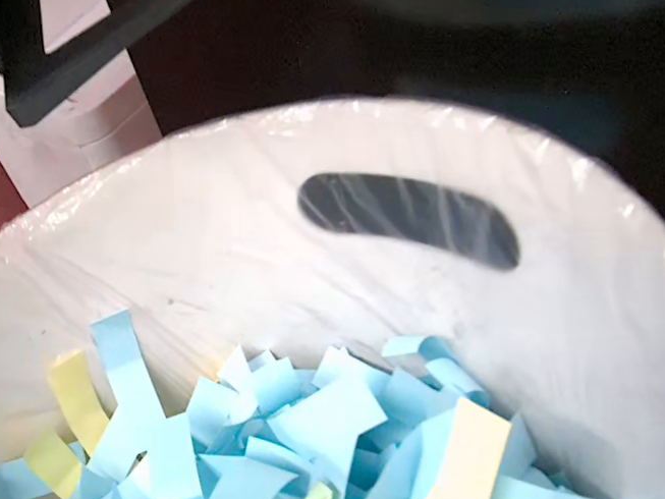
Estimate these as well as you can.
**How far does the camera sit from the round white bin @ (229,226)? Reply in plain English.**
30.5 centimetres, roughly.

**How far does the camera sit from point (385,418)? Reply in plain English.**
24.3 centimetres, roughly.

**How far does the camera sit from point (239,147)? Reply in plain English.**
28.5 centimetres, roughly.

**How far does the camera sit from point (87,484)? Reply in plain English.**
28.0 centimetres, roughly.

**How far does the camera sit from point (335,355)? Reply in plain English.**
33.0 centimetres, roughly.

**How far does the camera sit from point (26,385)? Reply in plain English.**
28.7 centimetres, roughly.

